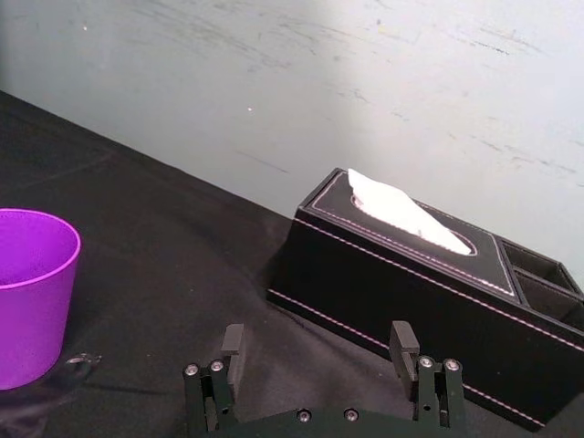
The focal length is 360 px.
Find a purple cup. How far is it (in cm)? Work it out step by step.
Location: (39, 244)
Endpoints: (40, 212), (40, 376)
Apparent size = 376 - 212 = 164 px
Physical size ~ 9.3 cm
Distance = focal length * physical size / apparent size = 360 * 9.3 / 164 = 20.4 cm
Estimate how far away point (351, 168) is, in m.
0.66
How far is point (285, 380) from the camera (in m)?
0.25
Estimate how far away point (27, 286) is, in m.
0.16
